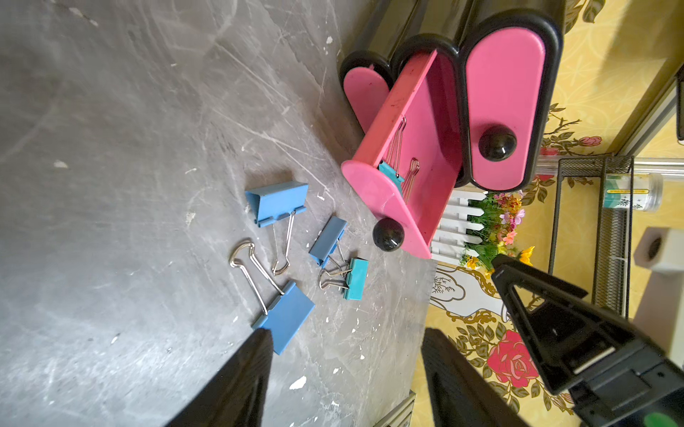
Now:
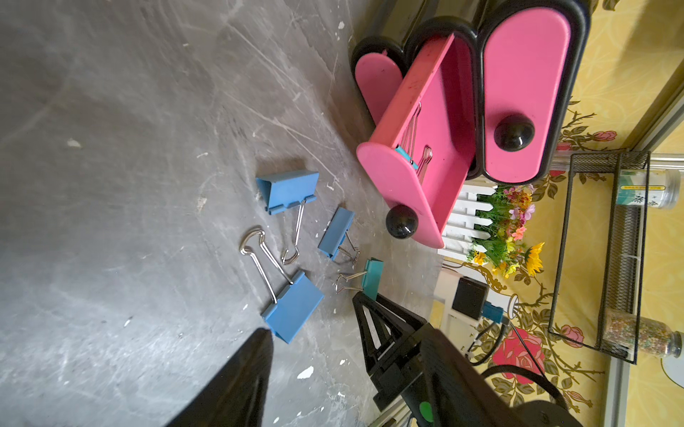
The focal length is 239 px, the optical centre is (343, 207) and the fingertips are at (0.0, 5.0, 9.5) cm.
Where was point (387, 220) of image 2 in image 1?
[374, 232]
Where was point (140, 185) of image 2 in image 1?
[128, 202]
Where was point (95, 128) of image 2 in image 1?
[82, 149]
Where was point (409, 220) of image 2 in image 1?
[395, 233]
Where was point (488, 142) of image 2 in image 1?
[474, 152]
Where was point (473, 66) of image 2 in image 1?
[456, 81]
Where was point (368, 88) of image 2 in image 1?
[356, 100]
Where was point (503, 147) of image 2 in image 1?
[488, 157]
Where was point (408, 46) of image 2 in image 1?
[394, 61]
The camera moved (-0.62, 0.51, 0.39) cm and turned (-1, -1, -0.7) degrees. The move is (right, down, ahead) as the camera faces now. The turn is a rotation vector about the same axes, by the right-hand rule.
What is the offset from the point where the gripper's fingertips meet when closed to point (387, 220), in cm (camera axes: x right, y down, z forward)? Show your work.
Match in image 1: (374, 232)
Lens distortion: small
With the camera's turn undone = (374, 232) rotated by (1, 1, 0.7) degrees = (378, 228)
Parallax in x = 378 - 387 = -9 px, too small to triangulate
Depth ~ 22.6 cm
Right of the camera = (x - centre x) * depth / focal length = (387 - 343) * 22.6 / 239 = 4.2 cm
Down from the camera = (y - centre y) * depth / focal length = (220 - 207) * 22.6 / 239 = 1.2 cm
From the fingertips = (right, down, depth) - fingertips = (4.2, 1.2, 22.6) - (0.0, 5.0, 9.5) = (4.2, -3.8, 13.1) cm
Would closing now pinch that exact spot? no
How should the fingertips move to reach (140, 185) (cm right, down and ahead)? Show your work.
Match in image 1: (128, 202)
Lens distortion: small
With the camera's turn undone = (128, 202) rotated by (1, 1, 0.7) degrees = (135, 195)
Parallax in y = 195 - 185 = 10 px
Pixels from centre = 195 - 207 = -12 px
Depth = (focal length * move down - pixels from centre * move ahead) / parallax = (239 * 0.51 - (-12) * 0.39) / 10 = (121.89 - (-4.68)) / 10 = 126.57 / 10 = 12.7 cm
Right of the camera = (x - centre x) * depth / focal length = (140 - 343) * 12.7 / 239 = -10.8 cm
Down from the camera = (y - centre y) * depth / focal length = (185 - 207) * 12.7 / 239 = -1.2 cm
From the fingertips = (right, down, depth) - fingertips = (-10.8, -1.2, 12.7) - (0.0, 5.0, 9.5) = (-10.8, -6.2, 3.2) cm
Would closing now pinch that exact spot? no
